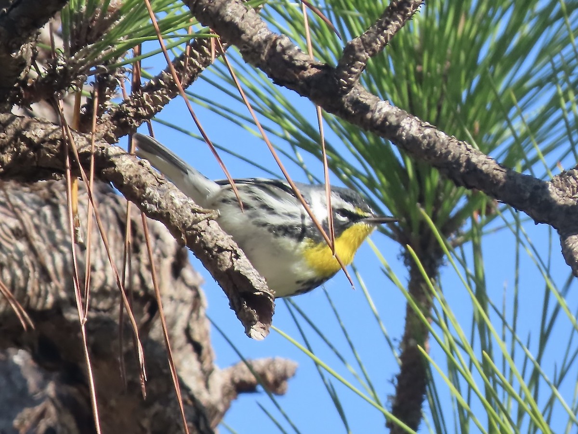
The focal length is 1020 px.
the bird depth value ... 45.5 cm.
depth of pixel (x=271, y=206) ... 46.2 cm.
camera depth of pixel (x=350, y=242) ... 49.6 cm.
pixel (x=400, y=122) distance from viewpoint ... 26.9 cm.
pixel (x=161, y=87) depth (from camera) ... 29.5 cm.
pixel (x=350, y=242) ↔ the bird at pixel (x=276, y=221) distance ... 5.5 cm.
distance between pixel (x=400, y=122) and pixel (x=271, y=206) ... 19.8 cm.
